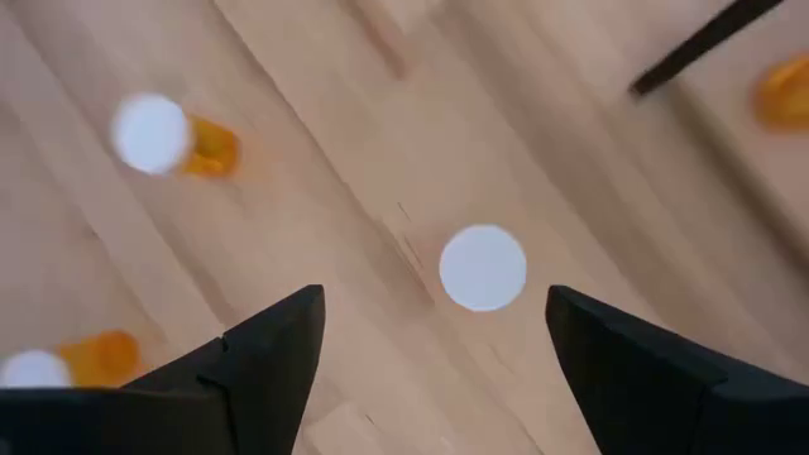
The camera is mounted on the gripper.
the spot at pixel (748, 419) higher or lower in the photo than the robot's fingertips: lower
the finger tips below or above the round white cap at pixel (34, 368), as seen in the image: above
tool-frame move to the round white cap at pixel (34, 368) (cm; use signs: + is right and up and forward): -24.1, -11.4, 11.0
